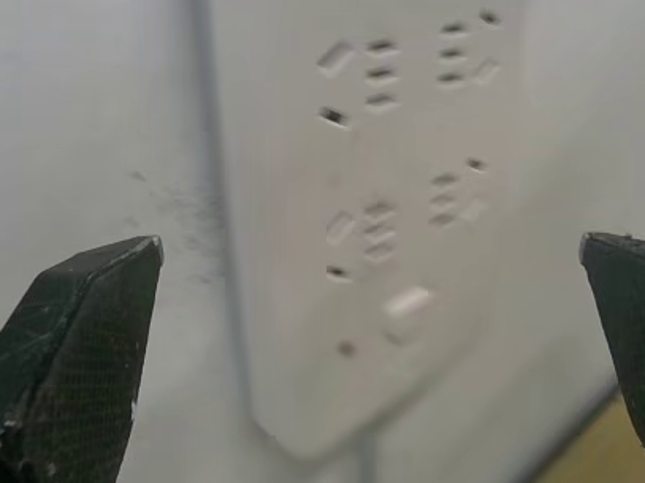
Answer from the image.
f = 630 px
[INFO] farther one between the surface at x=333, y=388 and the surface at x=168, y=216: surface at x=333, y=388
[INFO] farther one between the surface at x=290, y=186 and the surface at x=338, y=265: surface at x=338, y=265
[INFO] the surface at x=21, y=211 depth (cm): 12
[INFO] the surface at x=290, y=186 to the surface at x=333, y=388 straight line (cm): 7
